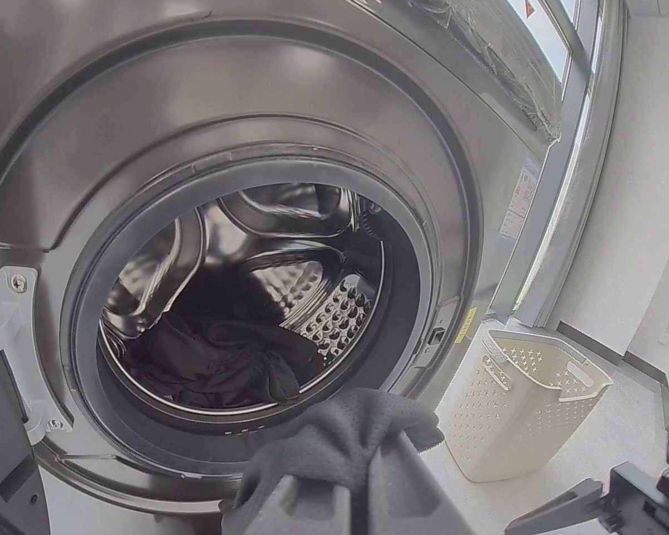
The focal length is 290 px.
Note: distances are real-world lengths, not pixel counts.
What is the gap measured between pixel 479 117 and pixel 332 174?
0.494 ft

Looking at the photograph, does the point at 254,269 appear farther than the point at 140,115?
Yes

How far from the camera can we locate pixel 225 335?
1.354 feet

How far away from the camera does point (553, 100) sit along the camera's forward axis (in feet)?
0.878

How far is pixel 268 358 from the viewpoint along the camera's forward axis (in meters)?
0.411

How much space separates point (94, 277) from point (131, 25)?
0.128m

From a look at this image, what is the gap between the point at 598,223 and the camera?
1.567 metres

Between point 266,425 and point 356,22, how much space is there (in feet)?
1.284

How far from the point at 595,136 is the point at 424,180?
2199 mm

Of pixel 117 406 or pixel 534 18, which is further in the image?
pixel 534 18

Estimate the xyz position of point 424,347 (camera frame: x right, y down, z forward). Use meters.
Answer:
(0.109, 0.098, 0.338)

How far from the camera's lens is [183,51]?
11.0cm

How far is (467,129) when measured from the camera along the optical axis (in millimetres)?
217

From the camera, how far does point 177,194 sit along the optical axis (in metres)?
0.140

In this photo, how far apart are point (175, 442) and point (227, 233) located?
0.304 m

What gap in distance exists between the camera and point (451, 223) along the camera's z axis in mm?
264

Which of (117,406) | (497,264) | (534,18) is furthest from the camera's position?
(534,18)

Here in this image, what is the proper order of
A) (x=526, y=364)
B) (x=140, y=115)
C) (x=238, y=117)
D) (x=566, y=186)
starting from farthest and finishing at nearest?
(x=566, y=186) > (x=526, y=364) > (x=238, y=117) > (x=140, y=115)

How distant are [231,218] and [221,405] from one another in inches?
10.50

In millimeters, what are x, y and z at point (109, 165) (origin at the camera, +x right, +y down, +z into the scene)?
(-112, -49, 118)

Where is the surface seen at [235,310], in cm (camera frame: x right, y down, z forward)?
(-17.2, 7.5, 49.3)

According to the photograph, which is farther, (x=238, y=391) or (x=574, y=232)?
(x=574, y=232)

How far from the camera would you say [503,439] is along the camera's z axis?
1.805 feet
